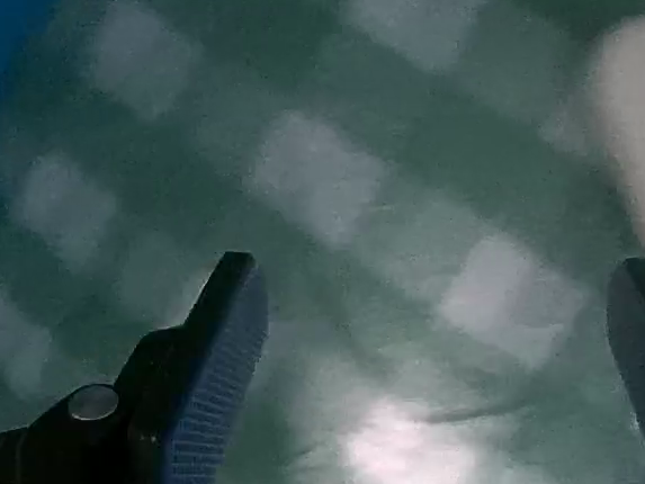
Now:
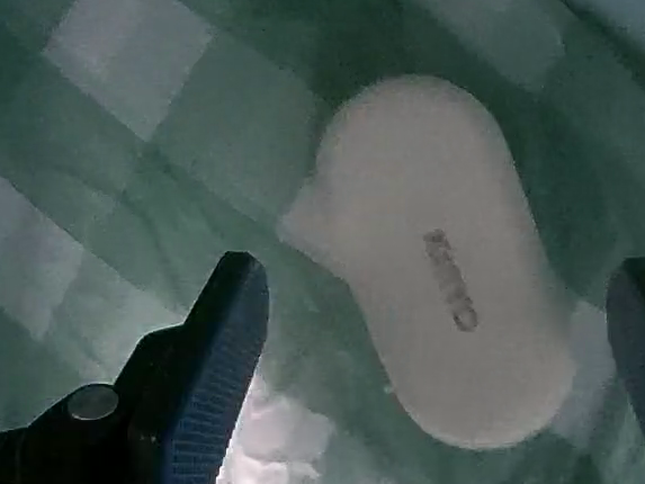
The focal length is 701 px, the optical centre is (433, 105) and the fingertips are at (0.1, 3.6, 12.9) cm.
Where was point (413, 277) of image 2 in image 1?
out of view
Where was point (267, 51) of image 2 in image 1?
[529, 5]
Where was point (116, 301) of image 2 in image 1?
[413, 205]
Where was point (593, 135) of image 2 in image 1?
out of view
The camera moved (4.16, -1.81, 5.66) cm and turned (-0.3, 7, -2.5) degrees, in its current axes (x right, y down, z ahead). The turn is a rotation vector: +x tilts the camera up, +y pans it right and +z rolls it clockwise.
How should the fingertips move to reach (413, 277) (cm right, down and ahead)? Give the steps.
Same point in image 1: out of view, so can't triangulate
Depth by eye ≈ 12.5 cm
Right of the camera = (x − centre x) × depth / focal length = (413 − 433) × 12.5 / 701 = -0.4 cm
Down from the camera = (y − centre y) × depth / focal length = (277 − 105) × 12.5 / 701 = 3.1 cm
Offset = (right, down, depth) − fingertips = (-0.4, 3.1, 12.5) − (0.1, 3.6, 12.9) = (-0.5, -0.5, -0.4) cm
Between the fingers? yes
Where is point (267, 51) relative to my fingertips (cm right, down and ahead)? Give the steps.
Same point in image 1: (529, 5)
Lens distortion: small
Corrected for the turn = (529, 5) rotated by (0.3, -7, 2.5) degrees = (447, 5)
Disparity in x = 447 − 267 = 180 px
Pixels from centre = 447 − 433 = 14 px
Depth = (focal length × move right − pixels from centre × move ahead) / disparity = (701 × 4.16 − 14 × 5.66) / 180 = (2916.16 − 79.24) / 180 = 2836.92 / 180 = 15.8 cm
Right of the camera = (x − centre x) × depth / focal length = (267 − 433) × 15.8 / 701 = -3.7 cm
Down from the camera = (y − centre y) × depth / focal length = (51 − 105) × 15.8 / 701 = -1.2 cm
Offset = (right, down, depth) − fingertips = (-3.7, -1.2, 15.8) − (0.1, 3.6, 12.9) = (-3.8, -4.8, 2.9) cm
Between the fingers? no
